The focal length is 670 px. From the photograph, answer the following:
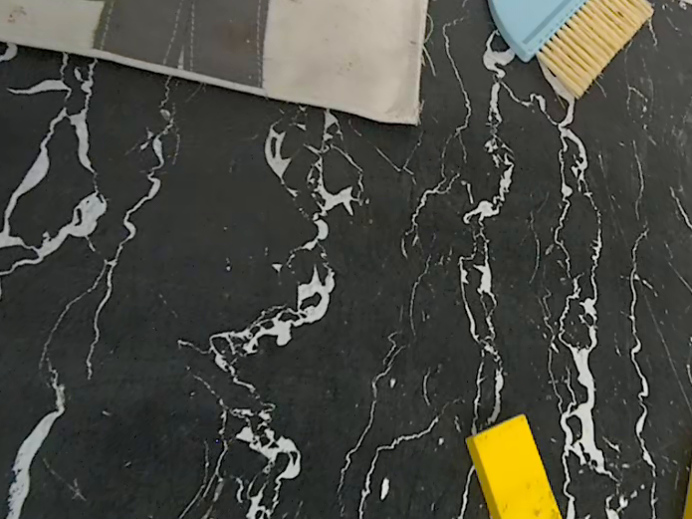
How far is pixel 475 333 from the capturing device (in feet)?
1.149

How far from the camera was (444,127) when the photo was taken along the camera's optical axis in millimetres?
385

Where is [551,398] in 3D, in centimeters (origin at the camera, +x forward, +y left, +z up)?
(34.4, -10.9, -7.0)

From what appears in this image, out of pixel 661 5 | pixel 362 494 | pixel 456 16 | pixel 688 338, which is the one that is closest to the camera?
pixel 362 494

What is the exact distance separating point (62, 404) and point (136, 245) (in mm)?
69

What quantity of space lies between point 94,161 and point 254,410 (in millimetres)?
132

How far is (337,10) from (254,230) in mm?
131

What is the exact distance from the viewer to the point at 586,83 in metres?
0.405

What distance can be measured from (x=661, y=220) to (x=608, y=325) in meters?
0.080

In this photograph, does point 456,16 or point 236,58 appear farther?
point 456,16

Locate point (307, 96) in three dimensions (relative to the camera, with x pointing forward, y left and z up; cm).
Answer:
(37.5, 1.7, 8.3)

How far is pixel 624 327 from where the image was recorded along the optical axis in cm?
36.2

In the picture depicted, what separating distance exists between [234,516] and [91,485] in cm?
5.6

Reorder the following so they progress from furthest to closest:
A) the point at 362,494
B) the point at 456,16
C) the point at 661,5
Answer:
the point at 661,5 > the point at 456,16 > the point at 362,494

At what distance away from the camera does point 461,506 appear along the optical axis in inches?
12.74

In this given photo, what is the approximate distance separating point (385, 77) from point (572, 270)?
0.148 metres

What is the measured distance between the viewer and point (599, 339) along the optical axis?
35.8 cm

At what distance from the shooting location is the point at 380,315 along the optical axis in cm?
34.7

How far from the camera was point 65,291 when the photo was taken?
334 millimetres

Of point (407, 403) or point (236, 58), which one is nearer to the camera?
point (407, 403)

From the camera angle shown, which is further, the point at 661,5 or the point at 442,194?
the point at 661,5

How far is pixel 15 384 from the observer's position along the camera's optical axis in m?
0.321

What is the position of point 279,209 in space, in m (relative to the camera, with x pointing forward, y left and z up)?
(0.358, 0.029, 0.024)
